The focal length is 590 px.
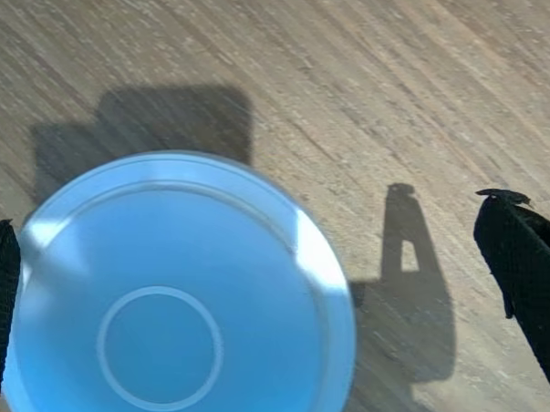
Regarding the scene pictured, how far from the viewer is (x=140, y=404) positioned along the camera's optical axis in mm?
129

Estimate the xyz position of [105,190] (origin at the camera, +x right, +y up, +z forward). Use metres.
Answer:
(-0.036, 0.003, 0.122)

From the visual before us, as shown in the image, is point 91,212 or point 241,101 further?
point 241,101

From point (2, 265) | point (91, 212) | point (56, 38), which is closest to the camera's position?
point (2, 265)

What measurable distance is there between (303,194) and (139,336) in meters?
0.067

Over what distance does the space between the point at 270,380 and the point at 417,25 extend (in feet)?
0.346

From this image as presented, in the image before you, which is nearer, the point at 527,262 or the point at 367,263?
the point at 527,262

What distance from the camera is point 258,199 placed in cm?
12.4

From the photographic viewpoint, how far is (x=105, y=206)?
0.123m

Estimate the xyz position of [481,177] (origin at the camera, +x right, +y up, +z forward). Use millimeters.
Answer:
(55, 8, 176)

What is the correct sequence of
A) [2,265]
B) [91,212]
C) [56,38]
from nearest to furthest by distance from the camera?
[2,265]
[91,212]
[56,38]

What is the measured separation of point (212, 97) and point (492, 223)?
0.296 ft

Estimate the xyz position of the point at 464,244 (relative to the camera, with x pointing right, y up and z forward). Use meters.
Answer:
(0.051, -0.011, 0.177)

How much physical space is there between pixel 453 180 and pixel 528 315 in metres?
0.083

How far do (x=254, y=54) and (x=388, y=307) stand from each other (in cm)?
8.2

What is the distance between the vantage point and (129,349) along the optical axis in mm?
128

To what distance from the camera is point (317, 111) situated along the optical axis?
17.3 cm

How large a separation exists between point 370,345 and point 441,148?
5.9 cm

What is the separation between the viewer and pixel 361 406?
18.0 cm

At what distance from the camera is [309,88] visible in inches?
6.78

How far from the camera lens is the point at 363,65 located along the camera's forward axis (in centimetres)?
17.3

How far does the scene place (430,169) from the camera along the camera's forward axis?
17.5 cm

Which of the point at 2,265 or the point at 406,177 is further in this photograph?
the point at 406,177
